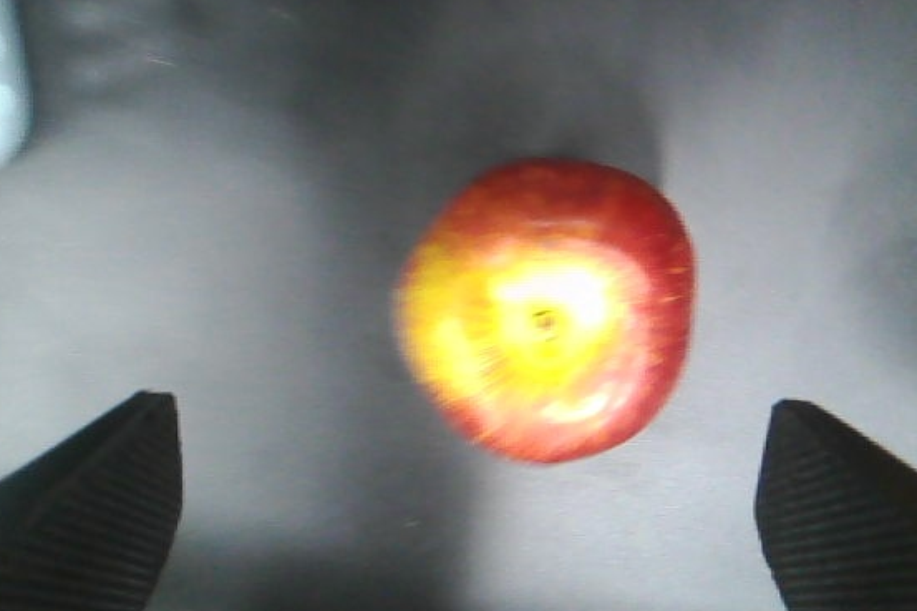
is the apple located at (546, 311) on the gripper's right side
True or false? True.
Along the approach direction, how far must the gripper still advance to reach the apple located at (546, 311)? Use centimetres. 6.1
